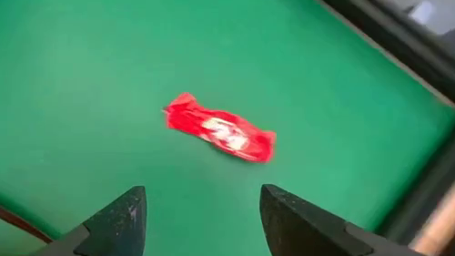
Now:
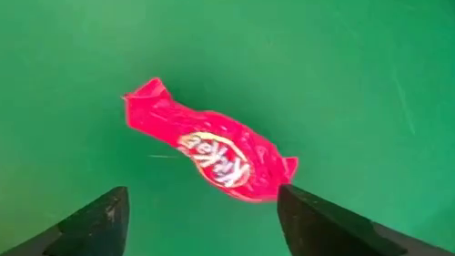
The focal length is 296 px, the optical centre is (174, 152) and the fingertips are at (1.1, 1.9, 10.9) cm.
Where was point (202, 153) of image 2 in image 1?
[217, 130]
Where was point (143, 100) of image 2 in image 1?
[178, 106]
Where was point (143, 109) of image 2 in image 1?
[178, 111]
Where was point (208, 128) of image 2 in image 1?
[219, 117]
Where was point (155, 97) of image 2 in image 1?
[186, 103]
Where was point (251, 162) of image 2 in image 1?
[248, 135]
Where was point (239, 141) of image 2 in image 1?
[238, 124]
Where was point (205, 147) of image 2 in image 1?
[219, 126]
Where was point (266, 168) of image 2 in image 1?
[257, 138]
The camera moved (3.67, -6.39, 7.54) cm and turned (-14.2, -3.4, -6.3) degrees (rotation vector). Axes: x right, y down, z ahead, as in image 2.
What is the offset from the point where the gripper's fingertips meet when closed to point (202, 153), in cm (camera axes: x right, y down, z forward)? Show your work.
Match in image 1: (217, 130)
Lens distortion: small
With the camera's turn undone = (217, 130) rotated by (14.2, 3.4, 6.3) degrees = (244, 59)
Shift in y = 59 - 153 = -94 px
Pixels from centre = 59 - 152 = -93 px
Depth = (focal length * move down - pixels from centre * move ahead) / shift = (296 * (-6.39) - (-93) * 7.54) / (-94) = (-1891.44 - (-701.22)) / (-94) = -1190.22 / (-94) = 12.7 cm
Right of the camera = (x - centre x) * depth / focal length = (202 - 174) * 12.7 / 296 = 1.2 cm
Down from the camera = (y - centre y) * depth / focal length = (153 - 152) * 12.7 / 296 = 0.0 cm
From the fingertips = (right, down, depth) - fingertips = (1.2, 0.0, 12.7) - (1.1, 1.9, 10.9) = (0.1, -1.9, 1.8) cm
Would closing now pinch that exact spot? no
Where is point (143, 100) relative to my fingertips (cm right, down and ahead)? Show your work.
Match in image 1: (178, 106)
Lens distortion: small
With the camera's turn undone = (178, 106) rotated by (14.2, 3.4, 6.3) degrees = (206, 28)
Shift in y = 28 - 100 = -72 px
Pixels from centre = 28 - 152 = -124 px
Depth = (focal length * move down - pixels from centre * move ahead) / shift = (296 * (-6.39) - (-124) * 7.54) / (-72) = (-1891.44 - (-934.96)) / (-72) = -956.48 / (-72) = 13.3 cm
Right of the camera = (x - centre x) * depth / focal length = (143 - 174) * 13.3 / 296 = -1.4 cm
Down from the camera = (y - centre y) * depth / focal length = (100 - 152) * 13.3 / 296 = -2.3 cm
From the fingertips = (right, down, depth) - fingertips = (-1.4, -2.3, 13.3) - (1.1, 1.9, 10.9) = (-2.5, -4.2, 2.4) cm
Would closing now pinch that exact spot? no
